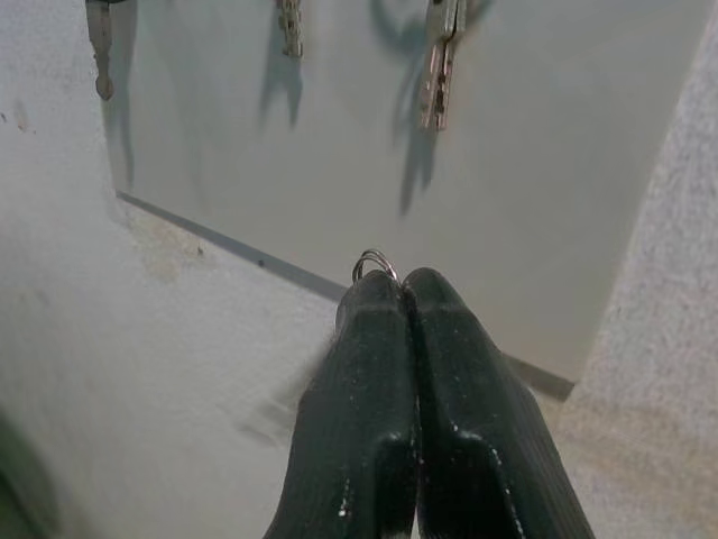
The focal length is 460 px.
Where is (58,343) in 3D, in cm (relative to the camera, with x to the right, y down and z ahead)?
(-33.9, 8.8, 51.5)

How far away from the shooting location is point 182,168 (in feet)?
0.808

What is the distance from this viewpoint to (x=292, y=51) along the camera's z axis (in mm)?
172

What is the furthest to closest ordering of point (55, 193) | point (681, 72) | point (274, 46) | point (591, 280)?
1. point (55, 193)
2. point (274, 46)
3. point (591, 280)
4. point (681, 72)

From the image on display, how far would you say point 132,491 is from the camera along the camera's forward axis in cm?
50.8

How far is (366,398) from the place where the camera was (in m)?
0.061

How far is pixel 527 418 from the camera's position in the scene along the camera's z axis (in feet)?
0.205

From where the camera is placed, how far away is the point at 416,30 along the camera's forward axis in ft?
0.462

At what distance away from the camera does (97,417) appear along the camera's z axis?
509mm

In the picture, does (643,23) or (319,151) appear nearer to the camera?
(643,23)

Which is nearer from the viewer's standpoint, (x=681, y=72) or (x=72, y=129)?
(x=681, y=72)

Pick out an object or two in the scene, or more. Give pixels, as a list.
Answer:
- small silver key ring (375, 265)

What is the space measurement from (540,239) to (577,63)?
0.049 m

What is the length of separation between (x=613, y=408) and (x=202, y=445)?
301 mm

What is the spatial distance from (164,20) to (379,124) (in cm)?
13.2

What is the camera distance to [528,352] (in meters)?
0.153

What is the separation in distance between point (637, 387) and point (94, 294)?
1.335 ft

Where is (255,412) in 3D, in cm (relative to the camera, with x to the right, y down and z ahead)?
(-6.4, 9.1, 28.2)
